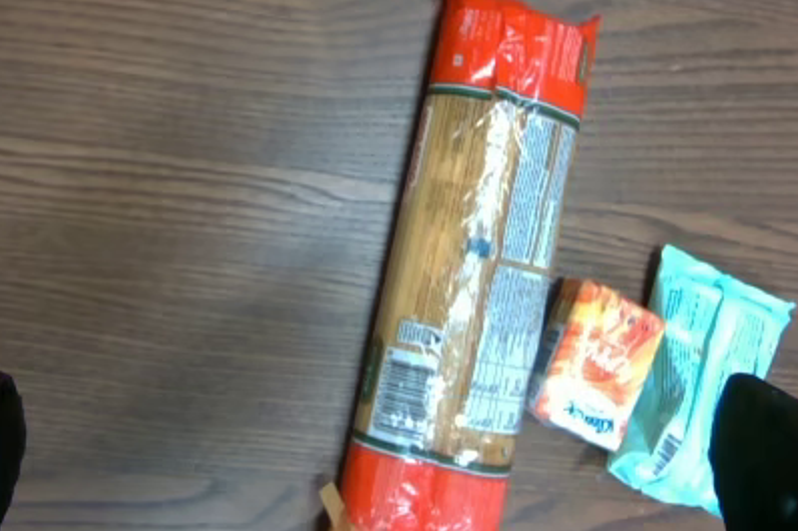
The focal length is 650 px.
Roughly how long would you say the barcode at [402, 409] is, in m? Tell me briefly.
Roughly 0.042 meters at its longest.
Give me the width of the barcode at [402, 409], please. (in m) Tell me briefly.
The barcode at [402, 409]: about 0.024 meters.
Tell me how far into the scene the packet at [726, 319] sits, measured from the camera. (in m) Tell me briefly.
About 0.349 meters from the camera.
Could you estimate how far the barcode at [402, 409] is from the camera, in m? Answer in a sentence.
It's roughly 0.316 meters from the lens.
